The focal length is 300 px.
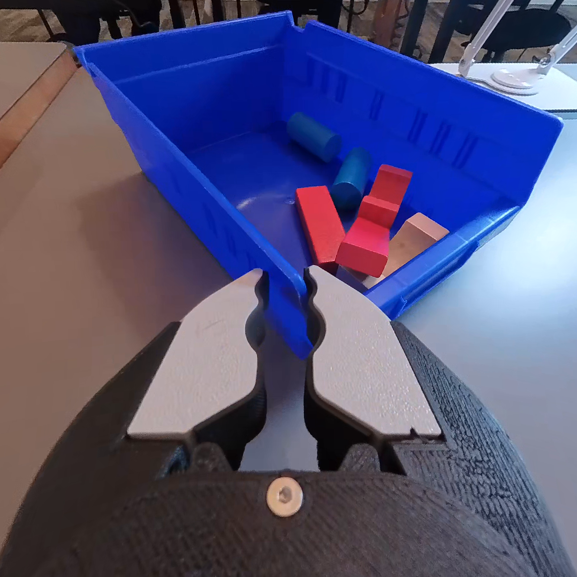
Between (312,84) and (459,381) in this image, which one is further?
(312,84)

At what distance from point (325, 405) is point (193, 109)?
1.093 ft

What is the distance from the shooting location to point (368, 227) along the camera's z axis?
0.761 feet

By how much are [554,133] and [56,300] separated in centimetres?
36.1

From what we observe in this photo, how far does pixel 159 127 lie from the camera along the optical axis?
0.296 meters

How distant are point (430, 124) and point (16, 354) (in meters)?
0.350

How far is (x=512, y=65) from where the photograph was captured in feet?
1.668

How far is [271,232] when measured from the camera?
0.870ft

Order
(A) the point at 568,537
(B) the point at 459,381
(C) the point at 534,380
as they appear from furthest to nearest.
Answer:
1. (C) the point at 534,380
2. (A) the point at 568,537
3. (B) the point at 459,381

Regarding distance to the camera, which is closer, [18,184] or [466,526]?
[466,526]

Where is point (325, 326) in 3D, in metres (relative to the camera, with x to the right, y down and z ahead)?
(0.012, 0.012, 0.093)

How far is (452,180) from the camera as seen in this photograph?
254 mm

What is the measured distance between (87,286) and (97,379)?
0.079m

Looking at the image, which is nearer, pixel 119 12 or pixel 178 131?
pixel 178 131

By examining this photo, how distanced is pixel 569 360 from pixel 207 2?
165.94 inches

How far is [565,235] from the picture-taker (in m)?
0.279

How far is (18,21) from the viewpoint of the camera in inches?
111.18

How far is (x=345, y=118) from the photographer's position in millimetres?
307

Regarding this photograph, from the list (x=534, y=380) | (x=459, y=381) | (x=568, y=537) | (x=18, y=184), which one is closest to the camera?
(x=459, y=381)

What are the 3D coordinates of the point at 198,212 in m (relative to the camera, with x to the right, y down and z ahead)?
(-0.058, -0.049, 0.194)

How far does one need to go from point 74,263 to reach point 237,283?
0.658 ft

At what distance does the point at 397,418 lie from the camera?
0.066 meters

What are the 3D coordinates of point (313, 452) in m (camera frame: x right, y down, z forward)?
(0.014, 0.093, 0.168)
